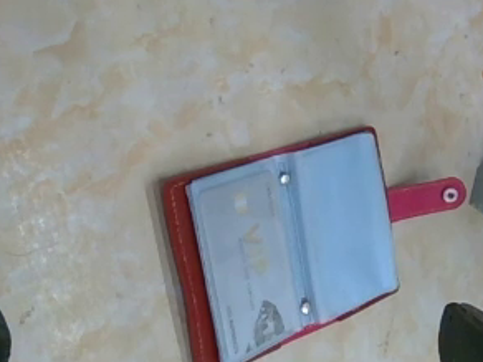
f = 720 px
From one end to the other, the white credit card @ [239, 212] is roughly 89 mm.
